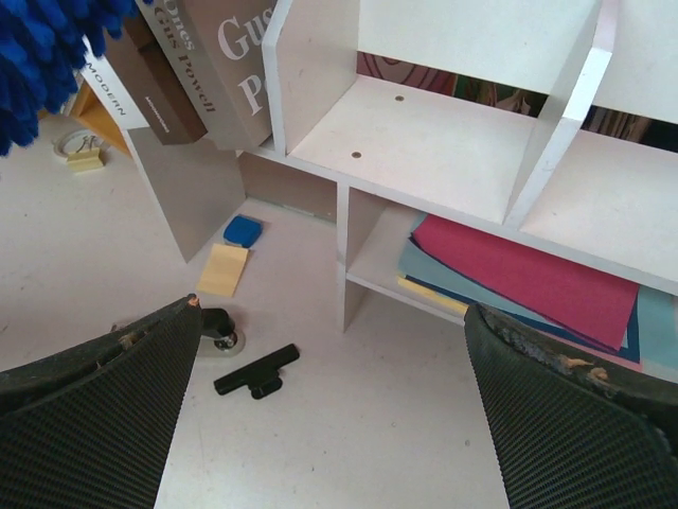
1. Question for the scene: gripper goes 10 cm ahead in its facing direction — is the yellow sticky note at x=222, y=270 still beyond it? Return JSON.
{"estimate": true}
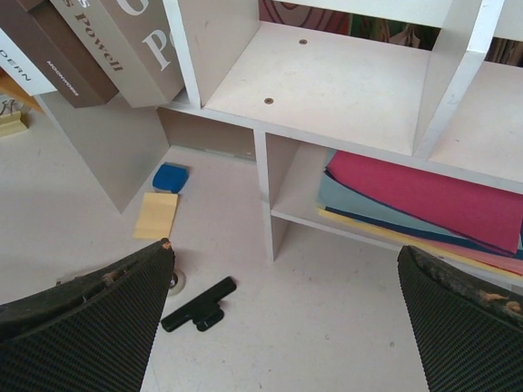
2. Question for the scene: gripper goes 50 cm ahead in its facing direction — is the yellow sticky note at x=154, y=223 still beyond it? Return JSON.
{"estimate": false}
